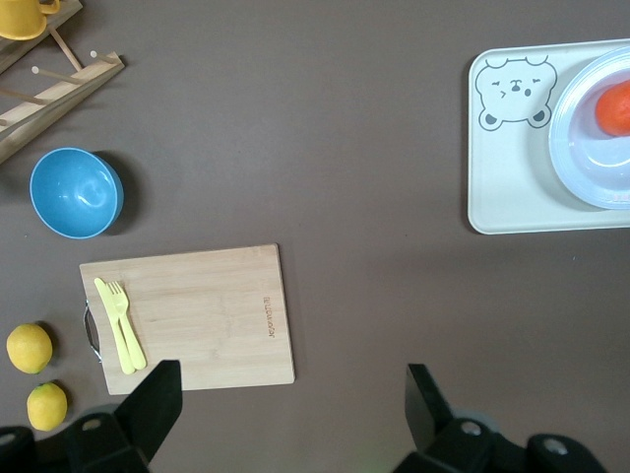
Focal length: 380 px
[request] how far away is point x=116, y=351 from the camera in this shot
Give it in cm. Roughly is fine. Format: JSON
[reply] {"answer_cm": 65}
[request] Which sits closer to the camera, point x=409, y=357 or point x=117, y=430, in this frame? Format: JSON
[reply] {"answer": "point x=117, y=430"}
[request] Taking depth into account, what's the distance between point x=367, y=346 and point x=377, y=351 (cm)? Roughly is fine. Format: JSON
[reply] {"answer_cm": 2}
